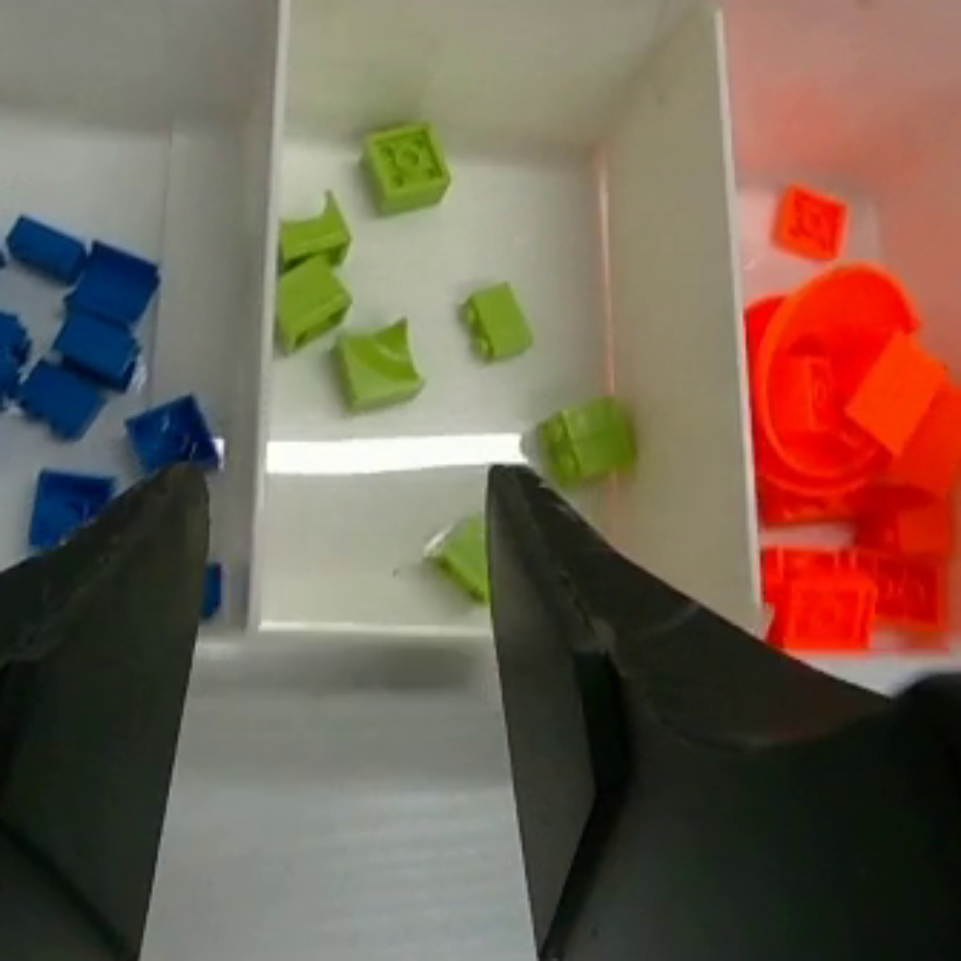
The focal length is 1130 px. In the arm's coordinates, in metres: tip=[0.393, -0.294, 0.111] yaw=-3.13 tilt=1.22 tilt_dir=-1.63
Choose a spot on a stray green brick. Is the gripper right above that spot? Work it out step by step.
Stray green brick: pixel (403, 156)
Where the gripper would land: (295, 585)
Error right in the picture ≈ 0.022 m
Error up in the picture ≈ 0.098 m
Picture right, in the arm's axes = (cos(yaw), sin(yaw)) = (cos(-3.13), sin(-3.13)) = (-1.000, -0.012)
Picture up, in the arm's axes = (-sin(yaw), cos(yaw)) = (0.012, -1.000)
Move = error right × picture right + error up × picture up = 0.022 × (-1.000, -0.012) + 0.098 × (0.012, -1.000) = (-0.021, -0.098) m
New position = tip + move = (0.393, -0.294) + (-0.021, -0.098) = (0.372, -0.392) m
Length of the move = √((-0.021)² + (-0.098)²) = 0.100 m
Lined up (within 0.02 m)? 0.100 ≥ 0.02, so no
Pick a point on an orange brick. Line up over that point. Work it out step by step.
Orange brick: pixel (899, 385)
Where the gripper would land: (295, 585)
Error right in the picture ≈ 0.124 m
Error up in the picture ≈ 0.039 m
Picture right, in the arm's axes = (cos(yaw), sin(yaw)) = (cos(-3.13), sin(-3.13)) = (-1.000, -0.012)
Picture up, in the arm's axes = (-sin(yaw), cos(yaw)) = (0.012, -1.000)
Move = error right × picture right + error up × picture up = 0.124 × (-1.000, -0.012) + 0.039 × (0.012, -1.000) = (-0.124, -0.040) m
New position = tip + move = (0.393, -0.294) + (-0.124, -0.040) = (0.269, -0.334) m
Length of the move = √((-0.124)² + (-0.040)²) = 0.130 m
Lined up already (within 0.02 m)? 0.130 ≥ 0.02, so no
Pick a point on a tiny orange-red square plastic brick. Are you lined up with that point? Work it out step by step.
Tiny orange-red square plastic brick: pixel (810, 219)
Where the gripper would land: (295, 585)
Error right in the picture ≈ 0.130 m
Error up in the picture ≈ 0.094 m
Picture right, in the arm's axes = (cos(yaw), sin(yaw)) = (cos(-3.13), sin(-3.13)) = (-1.000, -0.012)
Picture up, in the arm's axes = (-sin(yaw), cos(yaw)) = (0.012, -1.000)
Move = error right × picture right + error up × picture up = 0.130 × (-1.000, -0.012) + 0.094 × (0.012, -1.000) = (-0.129, -0.096) m
New position = tip + move = (0.393, -0.294) + (-0.129, -0.096) = (0.264, -0.390) m
Length of the move = √((-0.129)² + (-0.096)²) = 0.161 m
Lined up (within 0.02 m)? 0.161 ≥ 0.02, so no
